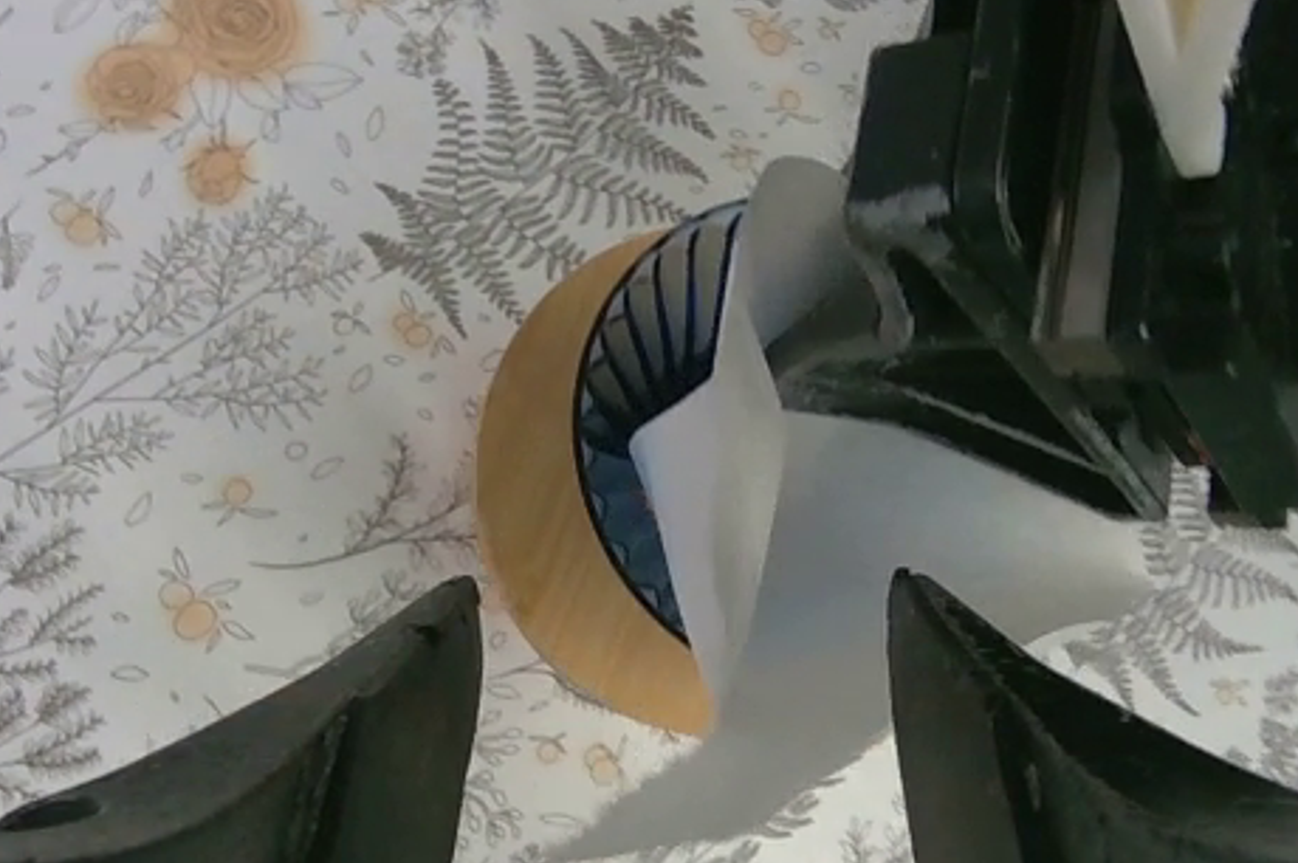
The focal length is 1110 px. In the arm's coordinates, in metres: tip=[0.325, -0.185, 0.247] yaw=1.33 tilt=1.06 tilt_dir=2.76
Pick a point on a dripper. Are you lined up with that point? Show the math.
Dripper: pixel (546, 489)
Going straight down, the gripper lands at: (577, 632)
Gap right in the picture ≈ -0.008 m
Gap up in the picture ≈ 0.030 m
Picture right, in the arm's axes = (cos(yaw), sin(yaw)) = (cos(1.33), sin(1.33)) = (0.238, 0.971)
Picture up, in the arm's axes = (-sin(yaw), cos(yaw)) = (-0.971, 0.238)
Move = gap right * picture right + gap up * picture up = -0.008 * (0.238, 0.971) + 0.030 * (-0.971, 0.238) = (-0.031, -0.001) m
Goal = tip + move = (0.325, -0.185) + (-0.031, -0.001) = (0.294, -0.186) m
Length of the move = sqrt((-0.031)^2 + (-0.001)^2) = 0.031 m
Lined up (within 0.02 m)? 0.031 >= 0.02, so no
